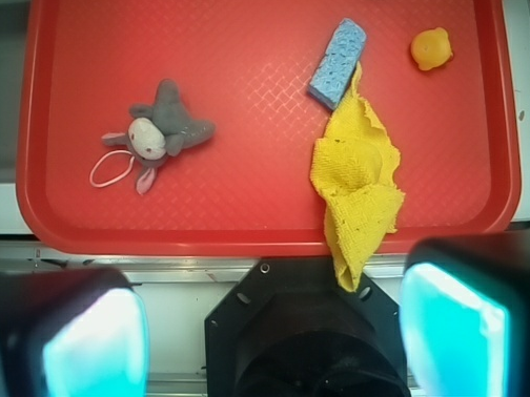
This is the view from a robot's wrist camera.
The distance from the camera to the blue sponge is 27.2 cm.
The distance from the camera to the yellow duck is 28.3 cm.
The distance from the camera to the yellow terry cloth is 25.3 cm.
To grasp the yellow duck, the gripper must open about 3.2 cm.
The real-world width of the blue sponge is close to 2.6 cm.
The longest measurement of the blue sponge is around 6.8 cm.
